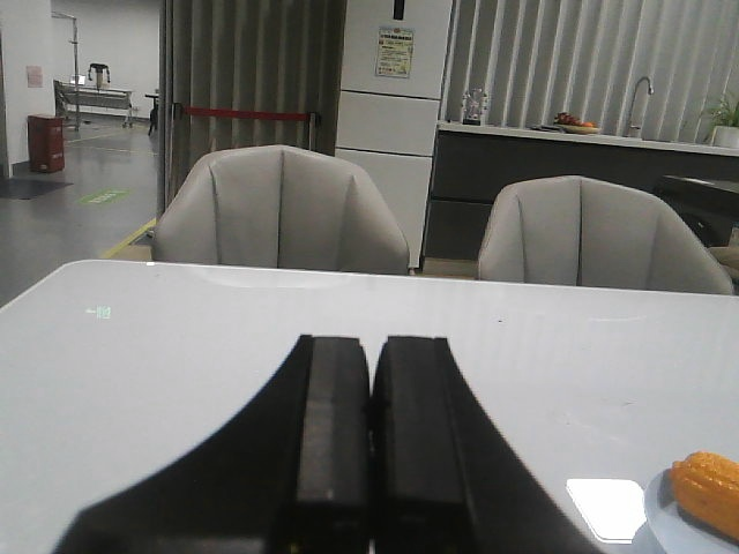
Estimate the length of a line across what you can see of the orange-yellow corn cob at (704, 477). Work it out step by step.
Actual span ≈ 4.7 cm
Edge pixels: (704, 453), (704, 522)
Apparent span = 522 - 453 = 69 px
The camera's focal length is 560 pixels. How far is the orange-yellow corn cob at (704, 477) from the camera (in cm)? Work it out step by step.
Distance = focal length × actual span / apparent span = 560 × 4.7 / 69 = 38.1 cm
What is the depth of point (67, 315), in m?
0.677
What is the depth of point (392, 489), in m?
0.071
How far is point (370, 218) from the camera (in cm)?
112.4
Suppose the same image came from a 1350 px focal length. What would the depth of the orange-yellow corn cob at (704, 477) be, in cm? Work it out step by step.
Distance = focal length × actual span / apparent span = 1350 × 4.7 / 69 = 92.0 cm
